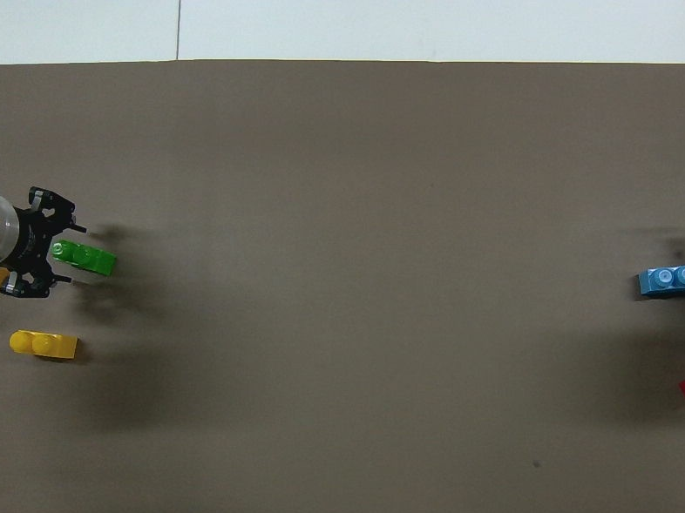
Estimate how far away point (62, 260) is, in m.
0.838
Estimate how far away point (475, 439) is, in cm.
83.9
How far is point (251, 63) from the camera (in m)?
0.899
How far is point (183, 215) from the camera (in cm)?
87.5
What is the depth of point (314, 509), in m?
0.827
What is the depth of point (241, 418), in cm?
84.3
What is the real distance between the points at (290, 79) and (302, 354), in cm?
41.1
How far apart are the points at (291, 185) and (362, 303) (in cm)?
20.6
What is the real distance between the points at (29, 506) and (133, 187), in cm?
46.8
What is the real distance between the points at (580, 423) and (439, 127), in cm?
47.8
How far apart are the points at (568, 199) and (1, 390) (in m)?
0.858
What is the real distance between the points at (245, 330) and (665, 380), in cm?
60.3
